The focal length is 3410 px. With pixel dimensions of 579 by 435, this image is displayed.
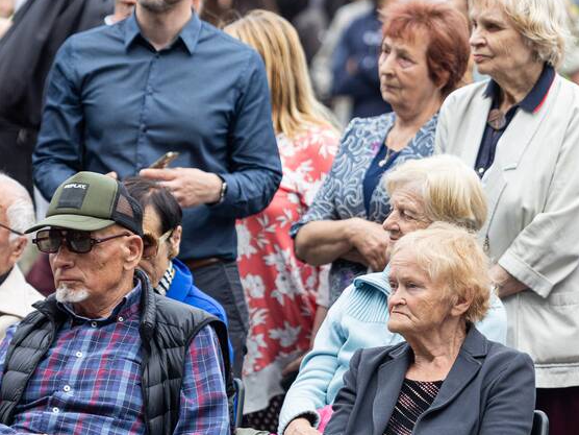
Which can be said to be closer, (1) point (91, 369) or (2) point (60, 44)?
(1) point (91, 369)

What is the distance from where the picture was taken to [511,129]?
12.0 metres

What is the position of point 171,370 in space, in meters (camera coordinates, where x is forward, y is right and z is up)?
(10.29, -0.36, -0.46)

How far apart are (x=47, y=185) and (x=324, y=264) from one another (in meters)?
1.10

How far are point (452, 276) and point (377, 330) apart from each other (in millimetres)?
974

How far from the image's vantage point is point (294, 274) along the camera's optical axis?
14284 millimetres

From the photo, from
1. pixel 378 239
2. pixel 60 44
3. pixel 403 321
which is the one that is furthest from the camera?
pixel 60 44

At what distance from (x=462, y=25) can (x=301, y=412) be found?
8.55ft

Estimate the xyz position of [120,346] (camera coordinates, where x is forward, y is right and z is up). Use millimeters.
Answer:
(10373, -514, -392)

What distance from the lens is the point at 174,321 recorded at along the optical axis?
408 inches

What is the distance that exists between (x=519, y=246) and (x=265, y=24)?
3381 millimetres

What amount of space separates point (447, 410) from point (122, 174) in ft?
10.0

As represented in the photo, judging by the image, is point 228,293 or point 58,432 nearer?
point 58,432

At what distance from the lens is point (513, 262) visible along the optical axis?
11577mm

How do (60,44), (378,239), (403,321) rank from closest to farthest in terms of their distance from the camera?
1. (403,321)
2. (378,239)
3. (60,44)

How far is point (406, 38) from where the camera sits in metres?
12.9

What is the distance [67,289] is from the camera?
1037 cm

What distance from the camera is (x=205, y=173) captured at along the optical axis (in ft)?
40.3

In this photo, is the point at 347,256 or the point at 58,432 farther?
the point at 347,256

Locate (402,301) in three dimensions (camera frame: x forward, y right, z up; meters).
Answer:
(10.16, 0.34, -0.25)

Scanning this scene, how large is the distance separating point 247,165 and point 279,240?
5.04ft

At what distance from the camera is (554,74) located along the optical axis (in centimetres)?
1223

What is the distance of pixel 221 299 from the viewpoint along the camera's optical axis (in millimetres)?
12798
